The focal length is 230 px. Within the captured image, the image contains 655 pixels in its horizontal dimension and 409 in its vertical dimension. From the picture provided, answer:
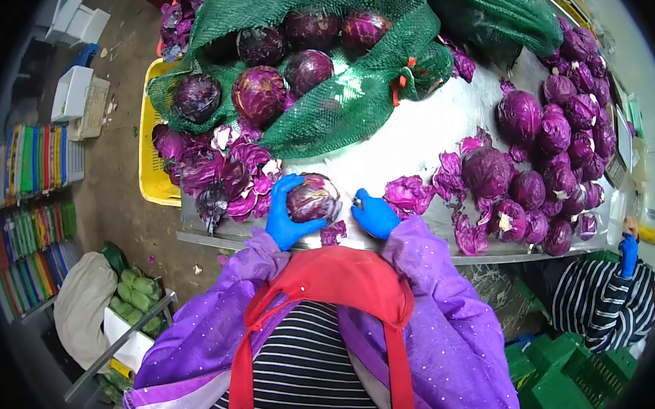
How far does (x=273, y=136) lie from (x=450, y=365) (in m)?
0.428

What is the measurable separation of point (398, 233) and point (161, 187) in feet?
3.135

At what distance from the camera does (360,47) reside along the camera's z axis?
1.188ft

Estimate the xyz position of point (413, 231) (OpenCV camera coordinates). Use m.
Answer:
(0.152, 0.049, 0.382)

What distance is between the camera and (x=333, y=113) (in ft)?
1.271

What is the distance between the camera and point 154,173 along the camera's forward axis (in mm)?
762

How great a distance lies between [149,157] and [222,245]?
24.00 inches

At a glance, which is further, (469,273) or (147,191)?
(469,273)

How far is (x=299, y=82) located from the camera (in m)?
0.375

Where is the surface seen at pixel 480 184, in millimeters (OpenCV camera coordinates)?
(316, -40, 395)

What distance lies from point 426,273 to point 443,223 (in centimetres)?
20.4

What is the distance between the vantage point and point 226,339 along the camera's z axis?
0.643ft

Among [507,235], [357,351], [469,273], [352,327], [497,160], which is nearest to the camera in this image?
[357,351]

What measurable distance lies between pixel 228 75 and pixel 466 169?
0.575m

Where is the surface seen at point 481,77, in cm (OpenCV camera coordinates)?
(38.7, -32.2, 41.4)

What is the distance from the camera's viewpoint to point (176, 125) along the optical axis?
382 mm

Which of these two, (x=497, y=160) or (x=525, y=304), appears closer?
(x=497, y=160)

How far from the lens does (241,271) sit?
1.153ft

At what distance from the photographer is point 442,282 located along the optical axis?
31.7 centimetres

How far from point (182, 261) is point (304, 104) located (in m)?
1.425

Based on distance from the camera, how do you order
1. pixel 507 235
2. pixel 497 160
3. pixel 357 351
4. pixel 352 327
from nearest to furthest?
1. pixel 357 351
2. pixel 352 327
3. pixel 497 160
4. pixel 507 235

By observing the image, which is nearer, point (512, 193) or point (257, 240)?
point (257, 240)

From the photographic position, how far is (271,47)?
0.367 metres
